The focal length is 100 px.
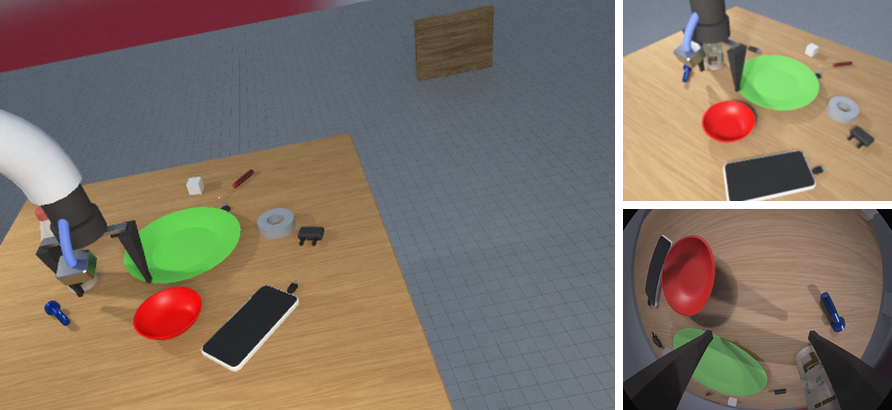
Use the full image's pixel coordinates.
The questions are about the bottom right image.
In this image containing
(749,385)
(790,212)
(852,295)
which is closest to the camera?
(790,212)

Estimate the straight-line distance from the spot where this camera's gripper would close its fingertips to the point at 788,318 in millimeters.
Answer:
46

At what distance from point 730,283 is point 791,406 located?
470 mm

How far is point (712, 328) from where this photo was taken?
0.439 feet

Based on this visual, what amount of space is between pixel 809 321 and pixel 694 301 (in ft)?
0.52

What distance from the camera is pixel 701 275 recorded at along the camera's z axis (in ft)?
0.35

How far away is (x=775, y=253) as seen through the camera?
3.82 inches

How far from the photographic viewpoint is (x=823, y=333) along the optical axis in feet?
0.40

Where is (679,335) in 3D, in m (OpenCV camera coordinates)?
(-0.138, 0.046, 0.127)

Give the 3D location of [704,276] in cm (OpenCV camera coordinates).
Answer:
(-6.9, -4.3, 10.7)

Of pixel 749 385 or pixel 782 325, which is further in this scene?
pixel 749 385

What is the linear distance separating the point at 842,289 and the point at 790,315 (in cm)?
9.1

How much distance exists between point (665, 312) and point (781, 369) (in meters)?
0.26

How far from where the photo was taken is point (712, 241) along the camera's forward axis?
96 millimetres

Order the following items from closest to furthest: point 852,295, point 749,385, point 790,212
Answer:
point 790,212 → point 852,295 → point 749,385

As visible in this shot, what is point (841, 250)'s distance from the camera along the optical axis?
0.08 meters

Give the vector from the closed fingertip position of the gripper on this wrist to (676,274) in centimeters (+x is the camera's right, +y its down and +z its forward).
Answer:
(-12.7, -8.2, 0.9)

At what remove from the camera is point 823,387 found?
6.0 centimetres

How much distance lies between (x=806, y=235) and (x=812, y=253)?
0.084ft

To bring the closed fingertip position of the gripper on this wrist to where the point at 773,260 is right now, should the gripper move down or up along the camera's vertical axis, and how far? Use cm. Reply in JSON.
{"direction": "up", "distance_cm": 8.5}

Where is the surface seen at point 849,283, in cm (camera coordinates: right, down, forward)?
(13.9, -4.0, 9.5)

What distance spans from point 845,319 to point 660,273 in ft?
1.10

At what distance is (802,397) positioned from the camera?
0.20m

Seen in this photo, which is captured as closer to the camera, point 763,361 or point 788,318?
point 788,318

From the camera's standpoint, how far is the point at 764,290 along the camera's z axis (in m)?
0.11

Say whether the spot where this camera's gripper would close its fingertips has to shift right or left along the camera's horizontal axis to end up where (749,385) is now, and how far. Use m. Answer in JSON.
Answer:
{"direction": "left", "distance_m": 0.020}
